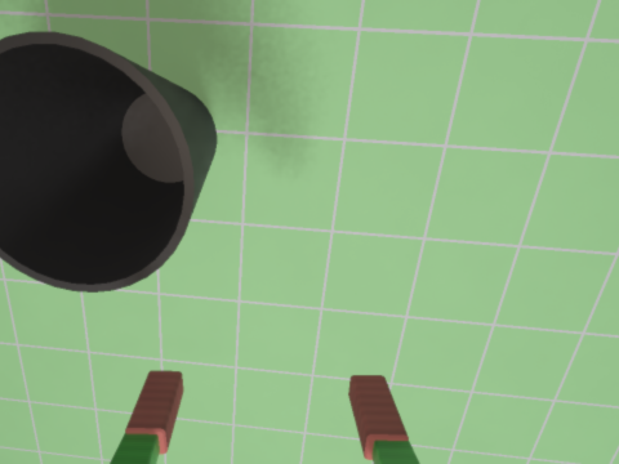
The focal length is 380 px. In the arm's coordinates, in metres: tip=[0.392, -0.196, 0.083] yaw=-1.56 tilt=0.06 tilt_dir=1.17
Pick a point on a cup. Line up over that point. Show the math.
Cup: at (74, 159)
Going straight down, the gripper lands at: (278, 232)
Gap right in the image: about -0.092 m
Gap up in the image: about 0.051 m
Image right, in the arm's axes = (cos(yaw), sin(yaw)) = (cos(-1.56), sin(-1.56)) = (0.011, -1.000)
Image up, in the arm's axes = (-sin(yaw), cos(yaw)) = (1.000, 0.011)
Move = gap right * image right + gap up * image up = -0.092 * (0.011, -1.000) + 0.051 * (1.000, 0.011) = (0.050, 0.093) m
New position = tip + move = (0.392, -0.196) + (0.050, 0.093) = (0.442, -0.103) m
Distance to move = sqrt(0.050^2 + 0.093^2) = 0.106 m
Lined up already (within 0.02 m)? 0.106 >= 0.02, so no
